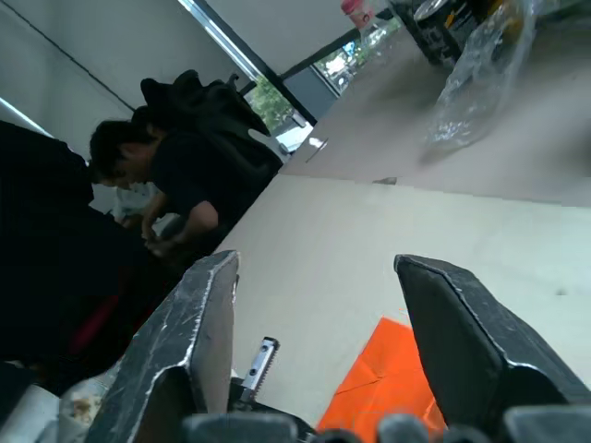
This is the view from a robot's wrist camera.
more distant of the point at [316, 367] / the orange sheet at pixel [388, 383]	The point at [316, 367].
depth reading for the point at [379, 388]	23.9 centimeters.
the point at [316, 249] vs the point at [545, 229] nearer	The point at [545, 229].
